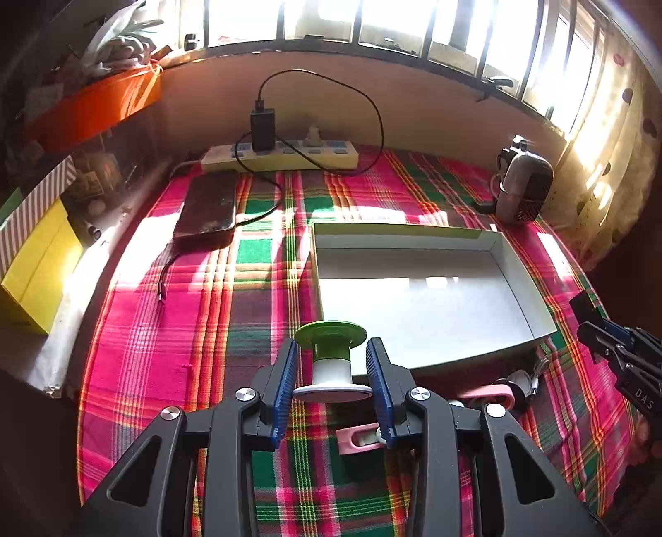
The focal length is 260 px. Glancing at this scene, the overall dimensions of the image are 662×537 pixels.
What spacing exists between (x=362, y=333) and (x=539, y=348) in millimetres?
249

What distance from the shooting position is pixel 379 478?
13.6cm

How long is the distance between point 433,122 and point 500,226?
0.899 feet

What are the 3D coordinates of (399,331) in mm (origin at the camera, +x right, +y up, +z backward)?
(59, -44, -212)

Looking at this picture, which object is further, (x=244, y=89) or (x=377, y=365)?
(x=244, y=89)

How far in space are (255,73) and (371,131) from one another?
26.4cm

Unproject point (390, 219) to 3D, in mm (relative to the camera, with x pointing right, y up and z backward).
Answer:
(75, 78, -310)

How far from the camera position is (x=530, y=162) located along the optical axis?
26.6 centimetres

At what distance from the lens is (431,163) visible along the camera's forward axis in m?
0.472

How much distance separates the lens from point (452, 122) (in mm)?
438

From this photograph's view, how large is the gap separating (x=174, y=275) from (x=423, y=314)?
0.810 feet

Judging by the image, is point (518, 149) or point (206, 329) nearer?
point (206, 329)

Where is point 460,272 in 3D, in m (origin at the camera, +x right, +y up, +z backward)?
(0.148, 0.010, -0.265)

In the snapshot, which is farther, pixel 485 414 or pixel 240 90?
pixel 240 90

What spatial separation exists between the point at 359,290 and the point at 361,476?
0.159 m

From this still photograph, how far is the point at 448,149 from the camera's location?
494 millimetres

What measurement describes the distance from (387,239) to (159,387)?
0.257 m

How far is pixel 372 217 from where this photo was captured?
1.008 ft

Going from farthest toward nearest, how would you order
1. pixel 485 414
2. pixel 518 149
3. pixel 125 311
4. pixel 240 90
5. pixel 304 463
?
1. pixel 240 90
2. pixel 518 149
3. pixel 125 311
4. pixel 304 463
5. pixel 485 414

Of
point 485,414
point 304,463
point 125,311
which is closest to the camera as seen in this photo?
point 485,414

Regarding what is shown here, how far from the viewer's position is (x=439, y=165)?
47.4 centimetres

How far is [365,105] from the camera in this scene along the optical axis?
16.25 inches

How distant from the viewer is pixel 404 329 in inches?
8.40
